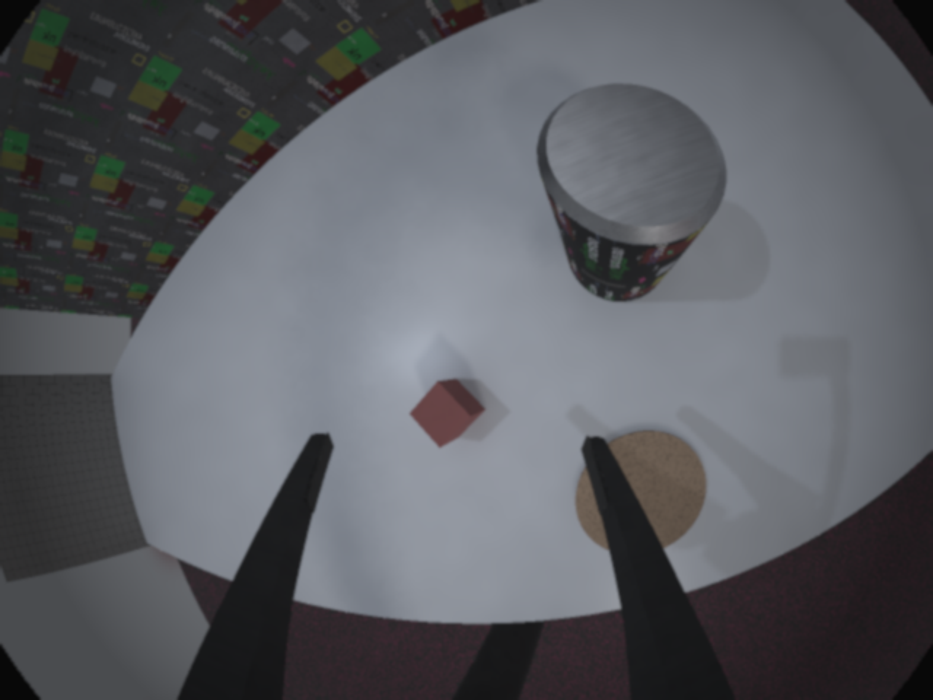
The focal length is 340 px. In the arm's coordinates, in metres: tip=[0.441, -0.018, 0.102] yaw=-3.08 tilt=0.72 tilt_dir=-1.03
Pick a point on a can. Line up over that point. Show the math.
Can: at (629, 184)
Going straight down, the gripper lands at: (522, 404)
Error right in the image: about 0.059 m
Error up in the image: about 0.084 m
Image right, in the arm's axes = (cos(yaw), sin(yaw)) = (cos(-3.08), sin(-3.08)) = (-0.998, -0.062)
Image up, in the arm's axes = (-sin(yaw), cos(yaw)) = (0.062, -0.998)
Move = error right * image right + error up * image up = 0.059 * (-0.998, -0.062) + 0.084 * (0.062, -0.998) = (-0.054, -0.087) m
Target = tip + move = (0.441, -0.018) + (-0.054, -0.087) = (0.387, -0.105) m
Length of the move = sqrt((-0.054)^2 + (-0.087)^2) = 0.102 m
Lined up before moving (within 0.02 m)? 0.102 >= 0.02, so no
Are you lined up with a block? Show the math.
Block: at (446, 411)
Going straight down, the gripper lands at: (522, 404)
Error right in the image: about -0.041 m
Error up in the image: about -0.002 m
Image right, in the arm's axes = (cos(yaw), sin(yaw)) = (cos(-3.08), sin(-3.08)) = (-0.998, -0.062)
Image up, in the arm's axes = (-sin(yaw), cos(yaw)) = (0.062, -0.998)
Move = error right * image right + error up * image up = -0.041 * (-0.998, -0.062) + (-0.002) * (0.062, -0.998) = (0.041, 0.005) m
Target = tip + move = (0.441, -0.018) + (0.041, 0.005) = (0.482, -0.013) m
Length of the move = sqrt(0.041^2 + 0.005^2) = 0.041 m
Lined up (within 0.02 m)? 0.041 >= 0.02, so no
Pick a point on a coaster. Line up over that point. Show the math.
Coaster: at (655, 483)
Going straight down, the gripper lands at: (522, 404)
Error right in the image: about 0.091 m
Error up in the image: about -0.049 m
Image right, in the arm's axes = (cos(yaw), sin(yaw)) = (cos(-3.08), sin(-3.08)) = (-0.998, -0.062)
Image up, in the arm's axes = (-sin(yaw), cos(yaw)) = (0.062, -0.998)
Move = error right * image right + error up * image up = 0.091 * (-0.998, -0.062) + (-0.049) * (0.062, -0.998) = (-0.094, 0.043) m
Target = tip + move = (0.441, -0.018) + (-0.094, 0.043) = (0.347, 0.025) m
Length of the move = sqrt((-0.094)^2 + 0.043^2) = 0.103 m
Lined up before moving (within 0.02 m)? 0.103 >= 0.02, so no
